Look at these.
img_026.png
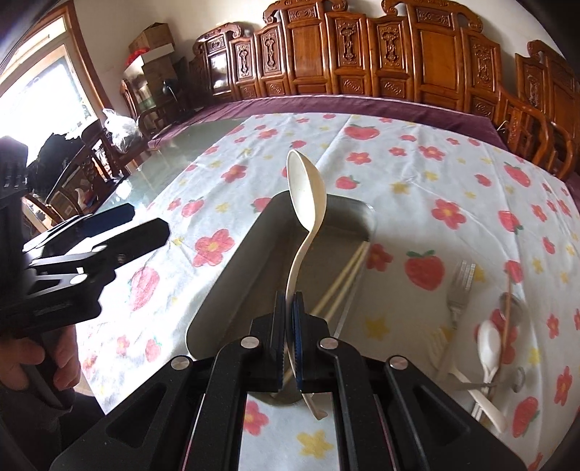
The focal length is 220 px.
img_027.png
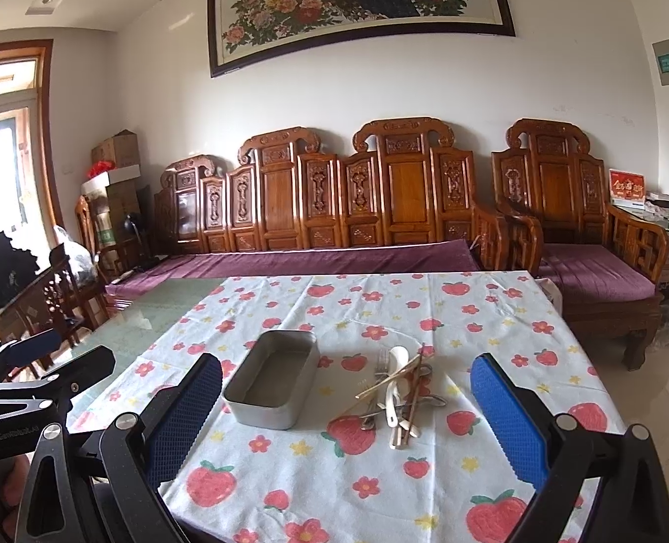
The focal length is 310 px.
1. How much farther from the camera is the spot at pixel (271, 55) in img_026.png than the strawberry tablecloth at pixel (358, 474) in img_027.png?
0.646 m
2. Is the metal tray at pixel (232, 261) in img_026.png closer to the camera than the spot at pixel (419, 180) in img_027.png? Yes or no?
yes
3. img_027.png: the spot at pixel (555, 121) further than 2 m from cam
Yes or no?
no
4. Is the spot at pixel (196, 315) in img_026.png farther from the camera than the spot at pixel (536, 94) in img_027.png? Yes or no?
no
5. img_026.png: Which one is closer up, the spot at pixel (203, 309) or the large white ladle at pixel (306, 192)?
the large white ladle at pixel (306, 192)
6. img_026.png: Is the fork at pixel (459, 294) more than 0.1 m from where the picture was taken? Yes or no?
yes
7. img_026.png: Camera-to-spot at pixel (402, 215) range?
0.267 m
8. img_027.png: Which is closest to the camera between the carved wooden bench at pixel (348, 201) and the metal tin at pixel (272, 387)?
the metal tin
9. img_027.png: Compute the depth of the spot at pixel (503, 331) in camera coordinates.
0.570 m
